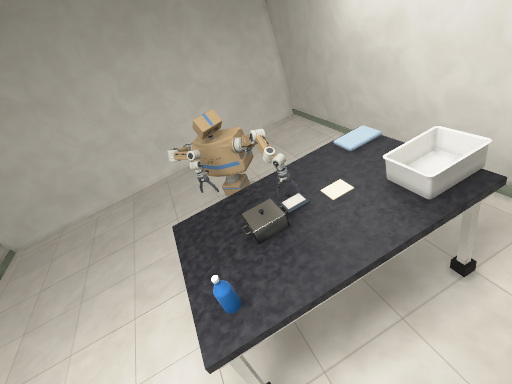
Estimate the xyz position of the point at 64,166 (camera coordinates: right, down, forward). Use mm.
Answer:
(-2828, -377, 4021)

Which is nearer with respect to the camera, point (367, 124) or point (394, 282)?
point (394, 282)

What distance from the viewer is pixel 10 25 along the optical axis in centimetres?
318.7

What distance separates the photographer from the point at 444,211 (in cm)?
133.3

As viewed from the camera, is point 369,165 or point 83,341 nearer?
point 369,165

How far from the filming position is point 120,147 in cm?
419.9

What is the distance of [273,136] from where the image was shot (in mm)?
4558

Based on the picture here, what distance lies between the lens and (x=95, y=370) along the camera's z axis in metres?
2.164

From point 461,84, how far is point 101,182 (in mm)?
4651

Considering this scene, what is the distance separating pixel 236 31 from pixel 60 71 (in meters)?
2.474

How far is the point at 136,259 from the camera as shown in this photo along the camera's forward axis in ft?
10.266

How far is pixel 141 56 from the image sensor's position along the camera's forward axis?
3.800 m

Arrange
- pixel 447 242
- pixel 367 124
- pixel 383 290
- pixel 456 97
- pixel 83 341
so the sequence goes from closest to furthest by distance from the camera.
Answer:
1. pixel 383 290
2. pixel 447 242
3. pixel 456 97
4. pixel 83 341
5. pixel 367 124

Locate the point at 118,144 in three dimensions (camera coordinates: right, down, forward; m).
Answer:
(-2.106, -0.727, 4.170)

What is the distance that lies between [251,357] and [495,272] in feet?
5.566

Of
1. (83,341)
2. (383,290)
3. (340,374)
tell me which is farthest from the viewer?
(83,341)

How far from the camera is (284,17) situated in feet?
12.601

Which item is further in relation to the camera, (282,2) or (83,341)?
(282,2)

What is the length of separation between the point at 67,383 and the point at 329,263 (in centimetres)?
234.1

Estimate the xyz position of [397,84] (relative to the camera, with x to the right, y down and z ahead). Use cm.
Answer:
(137.9, -104.7, 265.3)

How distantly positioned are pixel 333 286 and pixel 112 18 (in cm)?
413.9

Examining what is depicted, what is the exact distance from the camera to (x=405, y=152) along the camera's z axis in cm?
161.6

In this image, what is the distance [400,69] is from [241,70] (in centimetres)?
256.7
